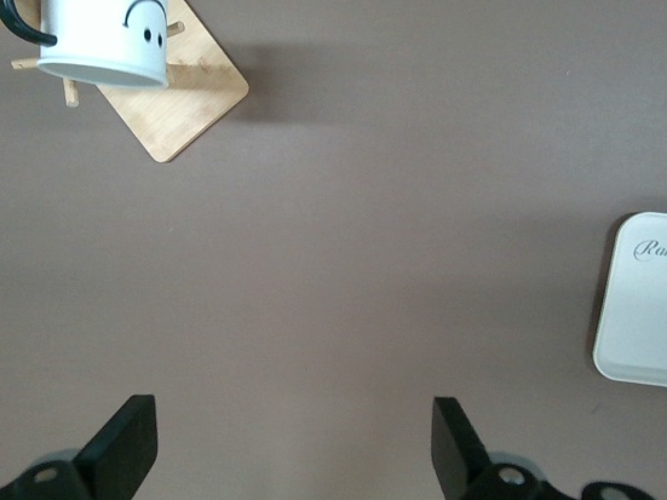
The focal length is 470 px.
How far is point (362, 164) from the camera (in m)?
0.607
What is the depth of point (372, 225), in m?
0.618
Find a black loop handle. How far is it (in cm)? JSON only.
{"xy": [38, 36], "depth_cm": 30.6}
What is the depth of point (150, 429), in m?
0.149
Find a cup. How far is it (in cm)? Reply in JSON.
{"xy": [99, 34], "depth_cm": 32.1}
